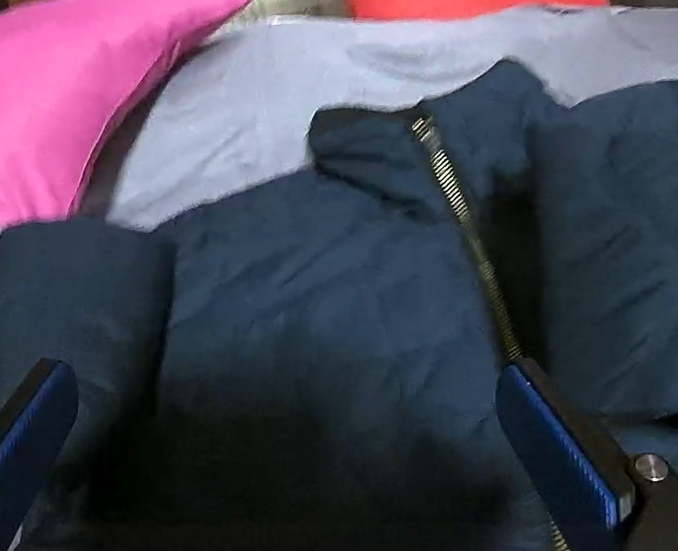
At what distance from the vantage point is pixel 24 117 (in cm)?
33.4

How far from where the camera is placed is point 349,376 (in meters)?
0.228

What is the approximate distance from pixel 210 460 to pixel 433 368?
4.28 inches

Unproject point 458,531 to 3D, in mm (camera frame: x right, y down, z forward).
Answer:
(47, 96, 165)

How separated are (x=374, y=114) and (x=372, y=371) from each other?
17.4 centimetres

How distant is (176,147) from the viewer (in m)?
0.449

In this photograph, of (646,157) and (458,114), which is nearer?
(646,157)

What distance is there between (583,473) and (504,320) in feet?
0.520

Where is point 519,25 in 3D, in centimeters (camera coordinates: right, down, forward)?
(22.5, -28.9, 50.8)

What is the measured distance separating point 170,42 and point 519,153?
0.346 m

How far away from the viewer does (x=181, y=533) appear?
181 millimetres

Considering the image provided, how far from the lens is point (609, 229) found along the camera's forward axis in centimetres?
17.5

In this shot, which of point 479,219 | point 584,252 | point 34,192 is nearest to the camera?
point 584,252

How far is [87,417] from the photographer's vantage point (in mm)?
177

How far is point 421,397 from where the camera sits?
0.211 metres

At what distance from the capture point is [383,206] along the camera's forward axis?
0.298m

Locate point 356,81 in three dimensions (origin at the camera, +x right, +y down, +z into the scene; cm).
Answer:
(2.0, -19.1, 46.4)

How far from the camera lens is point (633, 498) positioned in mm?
65

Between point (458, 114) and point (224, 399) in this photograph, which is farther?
point (458, 114)

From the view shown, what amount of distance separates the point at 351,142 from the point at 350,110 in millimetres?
60

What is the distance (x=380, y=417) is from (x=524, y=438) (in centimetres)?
11.5

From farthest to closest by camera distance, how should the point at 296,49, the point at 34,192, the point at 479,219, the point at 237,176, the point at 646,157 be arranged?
the point at 296,49 → the point at 237,176 → the point at 34,192 → the point at 479,219 → the point at 646,157

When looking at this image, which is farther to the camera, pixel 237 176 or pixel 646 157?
pixel 237 176
